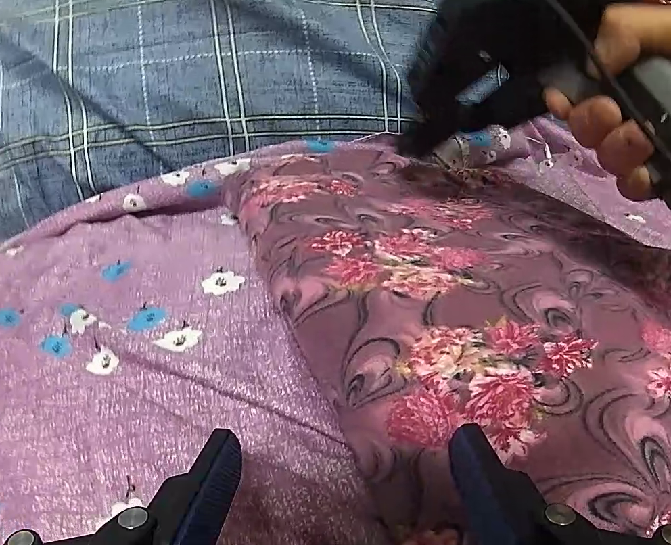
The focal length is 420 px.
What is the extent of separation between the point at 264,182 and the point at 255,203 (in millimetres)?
20

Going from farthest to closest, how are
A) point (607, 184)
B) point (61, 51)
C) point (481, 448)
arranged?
point (607, 184) → point (61, 51) → point (481, 448)

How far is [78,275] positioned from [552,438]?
0.890 ft

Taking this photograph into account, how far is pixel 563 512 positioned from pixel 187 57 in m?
0.31

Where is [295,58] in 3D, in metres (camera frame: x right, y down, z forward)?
(-0.029, -0.155, 0.278)

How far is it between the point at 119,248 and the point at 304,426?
17.8 cm

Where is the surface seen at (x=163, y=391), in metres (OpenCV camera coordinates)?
(-0.076, 0.050, 0.172)

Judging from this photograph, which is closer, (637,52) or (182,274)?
(637,52)

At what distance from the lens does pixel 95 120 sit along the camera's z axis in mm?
242

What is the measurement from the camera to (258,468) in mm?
136

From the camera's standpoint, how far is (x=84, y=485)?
128 millimetres

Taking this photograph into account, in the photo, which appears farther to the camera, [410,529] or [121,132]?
[121,132]

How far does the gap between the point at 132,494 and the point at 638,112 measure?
24.3 cm

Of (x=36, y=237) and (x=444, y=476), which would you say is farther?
(x=36, y=237)

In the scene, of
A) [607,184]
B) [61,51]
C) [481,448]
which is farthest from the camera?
[607,184]

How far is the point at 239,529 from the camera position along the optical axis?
115mm

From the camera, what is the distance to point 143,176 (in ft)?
0.84

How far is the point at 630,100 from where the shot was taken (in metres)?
0.13

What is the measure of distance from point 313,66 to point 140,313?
20.3 centimetres

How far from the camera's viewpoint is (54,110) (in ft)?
0.76

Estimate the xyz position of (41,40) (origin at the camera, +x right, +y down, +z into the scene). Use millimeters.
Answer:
(-209, -175, 218)

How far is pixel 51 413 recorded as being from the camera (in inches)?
6.23

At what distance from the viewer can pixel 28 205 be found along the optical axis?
0.23 m
